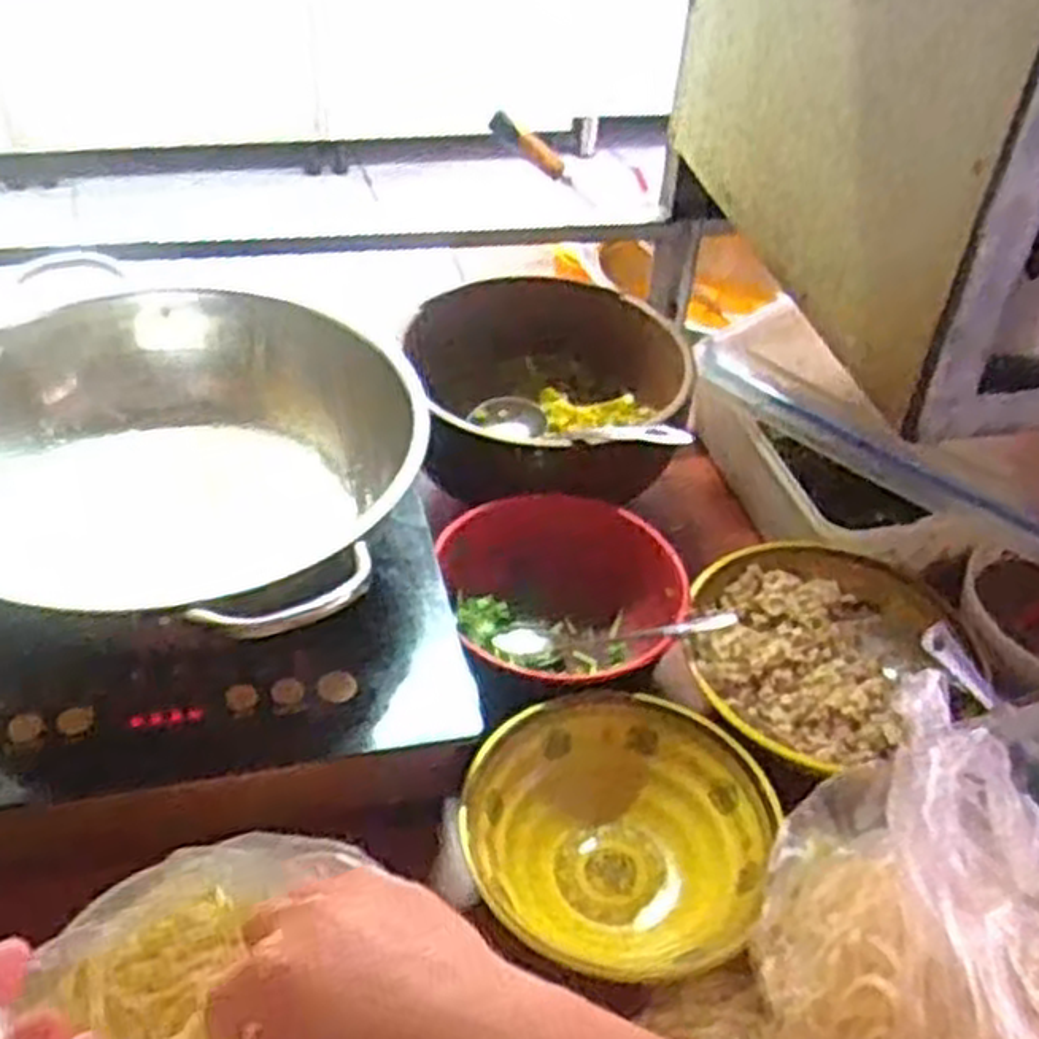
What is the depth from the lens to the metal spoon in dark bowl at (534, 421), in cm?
74.4
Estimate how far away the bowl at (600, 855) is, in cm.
61.3
